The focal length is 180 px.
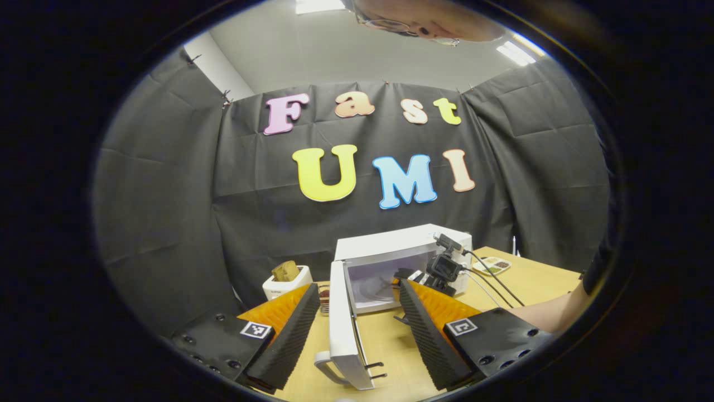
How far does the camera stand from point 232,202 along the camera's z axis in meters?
0.80

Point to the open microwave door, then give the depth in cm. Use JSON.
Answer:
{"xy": [342, 324], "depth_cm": 19.4}

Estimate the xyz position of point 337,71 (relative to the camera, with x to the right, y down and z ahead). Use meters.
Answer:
(-0.262, -2.022, 1.732)

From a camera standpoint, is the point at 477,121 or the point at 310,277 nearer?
the point at 310,277

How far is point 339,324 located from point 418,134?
1.19 m

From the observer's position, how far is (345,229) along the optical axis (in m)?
0.93

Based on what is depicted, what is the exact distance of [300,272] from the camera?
2.059ft

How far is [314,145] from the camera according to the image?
939 mm

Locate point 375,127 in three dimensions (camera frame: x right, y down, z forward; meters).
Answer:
(0.117, -0.542, 1.008)

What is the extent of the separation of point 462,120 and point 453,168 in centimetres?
53.4

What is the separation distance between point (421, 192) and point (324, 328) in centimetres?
92.3

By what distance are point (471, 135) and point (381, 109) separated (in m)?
0.74

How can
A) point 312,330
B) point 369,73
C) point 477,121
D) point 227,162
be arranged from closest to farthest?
point 312,330 → point 227,162 → point 477,121 → point 369,73

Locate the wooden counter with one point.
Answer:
(391, 340)

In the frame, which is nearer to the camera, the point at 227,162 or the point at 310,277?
the point at 310,277

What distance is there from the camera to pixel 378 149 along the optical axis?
1.00 meters

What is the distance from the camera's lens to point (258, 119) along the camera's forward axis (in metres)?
0.89

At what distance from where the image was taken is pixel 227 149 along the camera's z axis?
0.82 meters

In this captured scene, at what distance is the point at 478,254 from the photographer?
0.86 m
